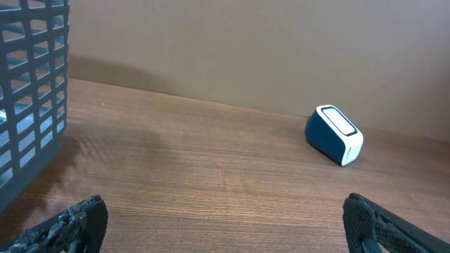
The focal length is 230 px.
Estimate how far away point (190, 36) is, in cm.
54.6
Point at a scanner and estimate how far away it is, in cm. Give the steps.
Pixel: (335, 133)
Opposite edges: (310, 117), (360, 151)
Span in pixels = √((360 − 310)² + (151 − 117)²) = 60 px
Real span ≈ 12.7 cm
Distance from the camera = focal length × real span ÷ span in pixels = 230 × 12.7 ÷ 60 = 48.7 cm
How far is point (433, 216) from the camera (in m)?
0.410
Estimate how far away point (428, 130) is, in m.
0.753
